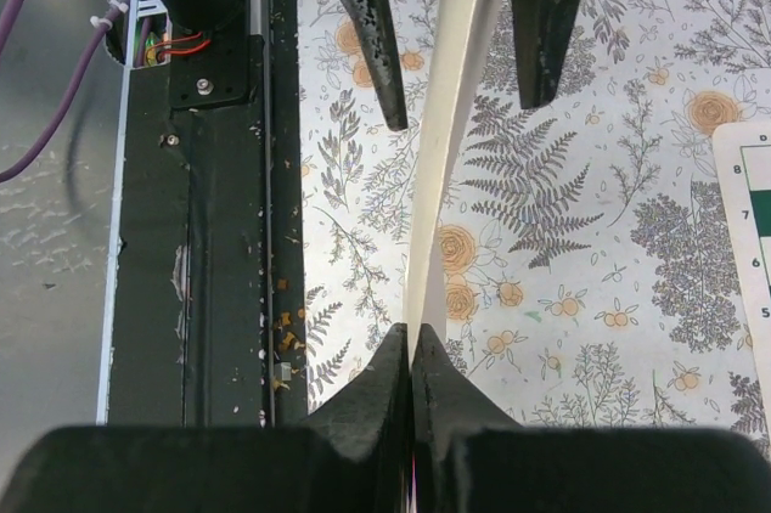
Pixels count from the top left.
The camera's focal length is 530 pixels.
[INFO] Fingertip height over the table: 23.5cm
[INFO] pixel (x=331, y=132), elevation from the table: 0.0cm
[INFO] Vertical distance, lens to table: 38.3cm
